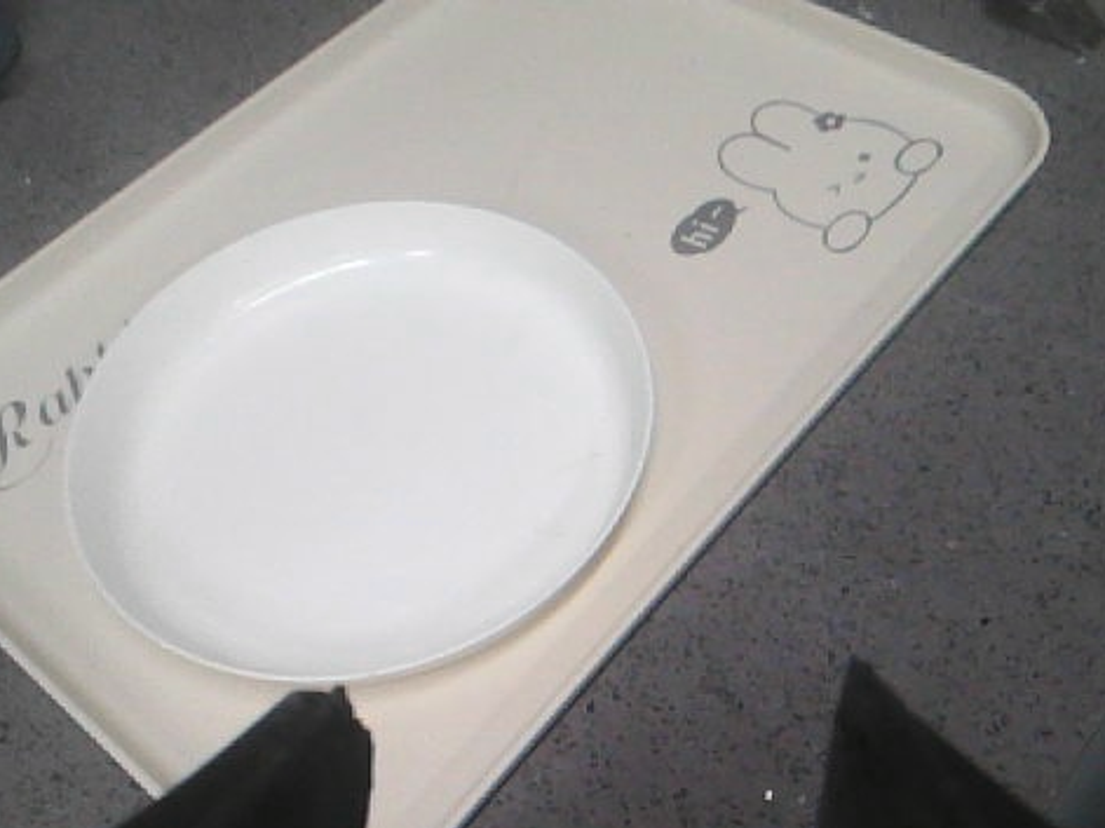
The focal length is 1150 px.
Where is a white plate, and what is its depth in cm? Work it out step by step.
Pixel: (362, 439)
Edge pixels: (71, 442), (648, 442)
Size in pixels = 648 − 71 = 577 px
Physical size ≈ 18.1 cm
Depth = focal length × physical size / size in pixels = 1150 × 18.1 / 577 = 36.1 cm
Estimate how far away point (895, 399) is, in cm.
37.3
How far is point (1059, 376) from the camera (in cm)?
37.3
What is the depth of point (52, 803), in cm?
32.0
